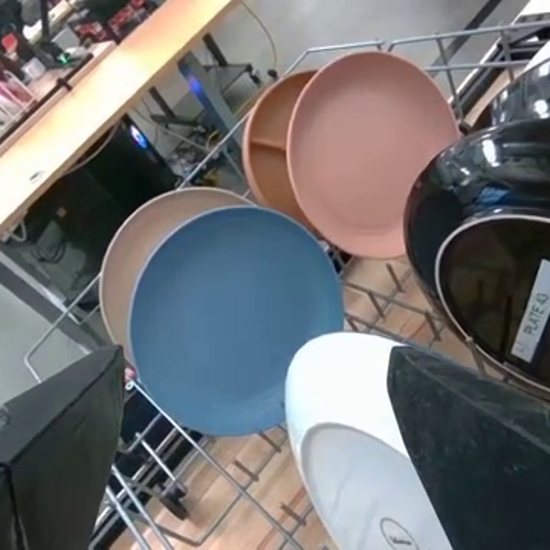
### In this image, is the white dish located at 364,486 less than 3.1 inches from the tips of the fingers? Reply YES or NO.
NO

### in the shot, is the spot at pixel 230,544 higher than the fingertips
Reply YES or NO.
NO

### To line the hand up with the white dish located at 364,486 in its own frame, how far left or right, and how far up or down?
2.7 inches to the right / 5.4 inches down

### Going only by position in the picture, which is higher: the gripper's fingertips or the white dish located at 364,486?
the gripper's fingertips

